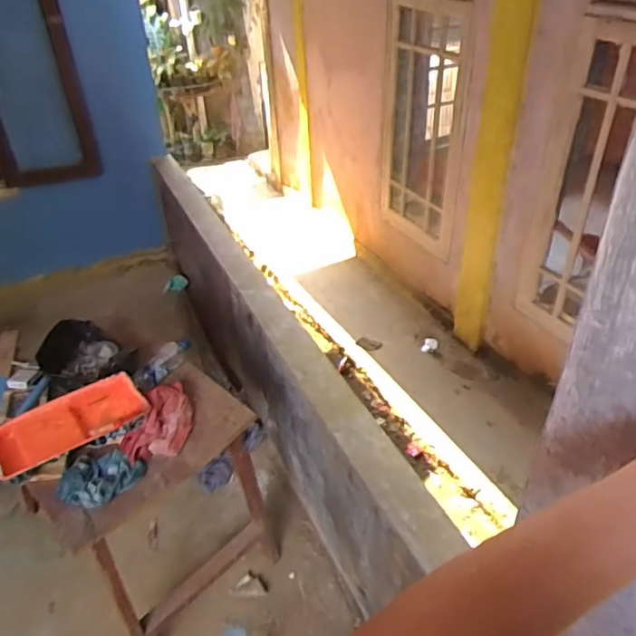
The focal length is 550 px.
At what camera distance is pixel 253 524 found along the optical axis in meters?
1.520

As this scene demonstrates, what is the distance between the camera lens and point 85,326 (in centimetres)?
142.7

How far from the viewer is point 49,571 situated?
5.063 feet

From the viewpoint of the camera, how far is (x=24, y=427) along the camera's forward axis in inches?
46.28

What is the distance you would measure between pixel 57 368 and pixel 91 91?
1.561 meters

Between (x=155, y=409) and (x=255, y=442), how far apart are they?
0.691 meters

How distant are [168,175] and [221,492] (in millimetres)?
1441

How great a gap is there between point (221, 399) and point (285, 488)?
647 mm

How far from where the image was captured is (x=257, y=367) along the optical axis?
1853 mm

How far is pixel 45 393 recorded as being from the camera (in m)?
1.340

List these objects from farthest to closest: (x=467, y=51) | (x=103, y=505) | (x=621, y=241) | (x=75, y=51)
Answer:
(x=467, y=51) > (x=75, y=51) > (x=103, y=505) > (x=621, y=241)

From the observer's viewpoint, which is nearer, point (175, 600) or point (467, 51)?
point (175, 600)

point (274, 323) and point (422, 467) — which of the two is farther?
point (422, 467)

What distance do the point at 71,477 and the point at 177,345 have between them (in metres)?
0.419

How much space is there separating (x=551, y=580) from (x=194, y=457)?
42.28 inches

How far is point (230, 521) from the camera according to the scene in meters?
1.716

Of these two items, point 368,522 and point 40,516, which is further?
point 40,516

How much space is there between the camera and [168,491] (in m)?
1.744

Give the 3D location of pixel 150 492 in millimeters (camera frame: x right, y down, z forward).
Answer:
(-359, 374, 1186)

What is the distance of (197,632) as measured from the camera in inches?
57.34

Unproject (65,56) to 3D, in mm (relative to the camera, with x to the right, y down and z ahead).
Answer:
(-1034, -1071, 2267)

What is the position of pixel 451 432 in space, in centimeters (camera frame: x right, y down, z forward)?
(68.4, 58.6, 283.0)

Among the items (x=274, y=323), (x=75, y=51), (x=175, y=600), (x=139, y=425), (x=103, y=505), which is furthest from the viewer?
(x=75, y=51)
